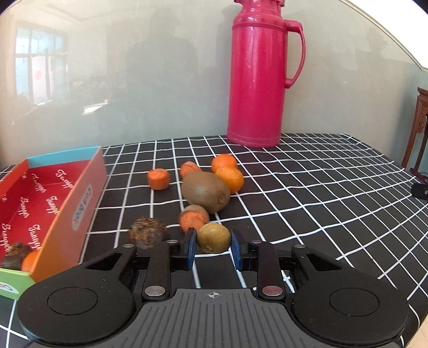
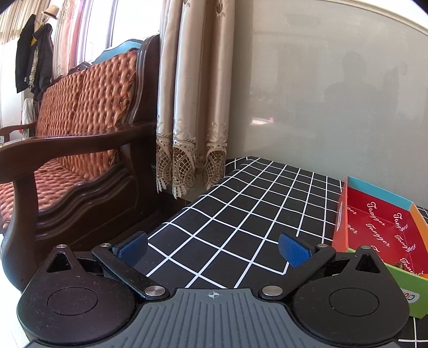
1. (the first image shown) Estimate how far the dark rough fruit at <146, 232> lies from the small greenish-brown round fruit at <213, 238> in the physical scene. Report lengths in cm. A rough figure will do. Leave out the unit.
8
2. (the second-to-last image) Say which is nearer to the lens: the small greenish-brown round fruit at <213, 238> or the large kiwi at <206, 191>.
small greenish-brown round fruit
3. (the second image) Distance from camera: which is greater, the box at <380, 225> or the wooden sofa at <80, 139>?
wooden sofa
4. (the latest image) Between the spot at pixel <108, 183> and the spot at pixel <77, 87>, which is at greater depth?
spot at pixel <77, 87>
